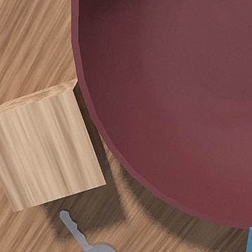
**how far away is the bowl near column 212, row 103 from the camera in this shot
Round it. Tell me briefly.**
Its depth is about 19 cm.

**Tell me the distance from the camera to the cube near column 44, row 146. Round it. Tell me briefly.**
That's 15 cm.

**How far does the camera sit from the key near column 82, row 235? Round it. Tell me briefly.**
21 cm.

